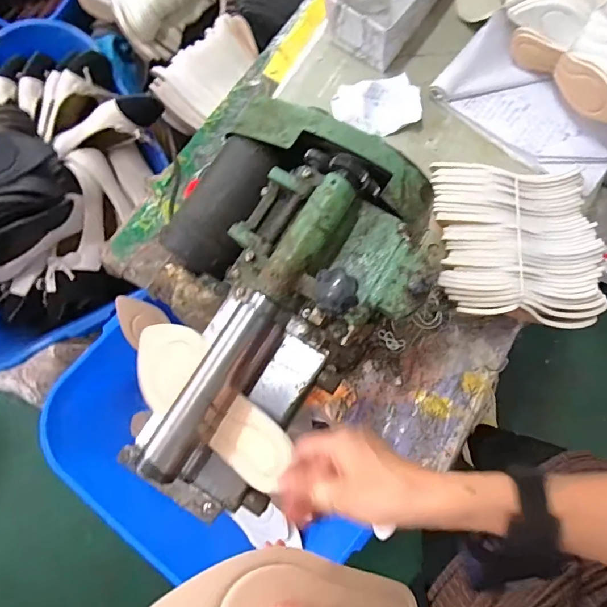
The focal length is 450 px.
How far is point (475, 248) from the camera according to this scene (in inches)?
23.02

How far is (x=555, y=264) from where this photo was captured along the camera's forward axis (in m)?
0.579

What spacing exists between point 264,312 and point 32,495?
144.1 centimetres

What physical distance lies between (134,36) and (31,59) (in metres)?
0.196

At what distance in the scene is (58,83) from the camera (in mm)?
915

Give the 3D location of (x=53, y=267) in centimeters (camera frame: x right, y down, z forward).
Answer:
(-44.7, -6.7, 91.5)

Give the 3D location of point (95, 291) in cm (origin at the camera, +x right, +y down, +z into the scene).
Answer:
(-38.2, -2.5, 92.9)

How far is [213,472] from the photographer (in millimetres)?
444

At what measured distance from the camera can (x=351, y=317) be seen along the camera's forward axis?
0.401 metres

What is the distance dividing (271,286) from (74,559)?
1414 millimetres

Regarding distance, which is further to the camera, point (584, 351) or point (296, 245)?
point (584, 351)

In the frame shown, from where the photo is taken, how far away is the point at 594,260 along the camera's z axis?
1.923ft

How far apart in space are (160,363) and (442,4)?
30.87 inches

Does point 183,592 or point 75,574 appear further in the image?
point 75,574

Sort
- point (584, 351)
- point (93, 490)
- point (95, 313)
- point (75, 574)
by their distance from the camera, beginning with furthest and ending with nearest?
point (75, 574), point (584, 351), point (95, 313), point (93, 490)

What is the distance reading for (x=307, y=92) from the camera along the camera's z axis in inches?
29.84

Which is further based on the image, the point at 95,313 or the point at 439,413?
the point at 95,313

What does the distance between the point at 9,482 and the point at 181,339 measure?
1.360 metres

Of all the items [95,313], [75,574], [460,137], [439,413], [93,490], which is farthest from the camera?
[75,574]

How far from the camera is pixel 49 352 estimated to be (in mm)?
1293

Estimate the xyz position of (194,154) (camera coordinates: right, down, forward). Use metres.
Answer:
(-0.168, -0.244, 0.768)

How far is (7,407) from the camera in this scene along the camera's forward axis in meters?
1.488

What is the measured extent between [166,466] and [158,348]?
0.401 feet
